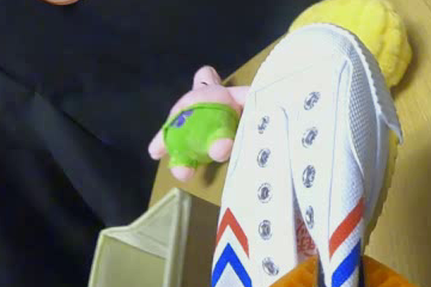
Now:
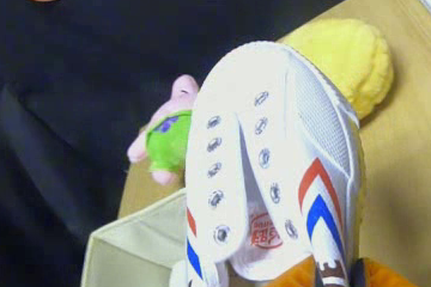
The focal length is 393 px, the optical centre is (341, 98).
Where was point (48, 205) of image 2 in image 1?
[87, 204]
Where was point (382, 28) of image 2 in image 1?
[397, 1]
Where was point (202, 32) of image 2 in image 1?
[219, 21]
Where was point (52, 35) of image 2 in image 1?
[76, 36]
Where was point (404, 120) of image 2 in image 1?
[423, 102]
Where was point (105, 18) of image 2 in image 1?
[125, 16]
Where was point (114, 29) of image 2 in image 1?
[135, 26]
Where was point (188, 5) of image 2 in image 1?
out of view
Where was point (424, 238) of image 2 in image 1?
out of view
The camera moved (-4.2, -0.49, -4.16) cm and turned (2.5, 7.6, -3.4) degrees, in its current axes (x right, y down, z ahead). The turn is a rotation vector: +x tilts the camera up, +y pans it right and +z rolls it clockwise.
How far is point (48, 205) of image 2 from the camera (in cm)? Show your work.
Match in image 1: (87, 204)
Lens distortion: too large to triangulate
Depth ≈ 81.3 cm
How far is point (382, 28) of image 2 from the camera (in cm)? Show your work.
Match in image 1: (397, 1)
Lens distortion: too large to triangulate
Depth ≈ 59.3 cm
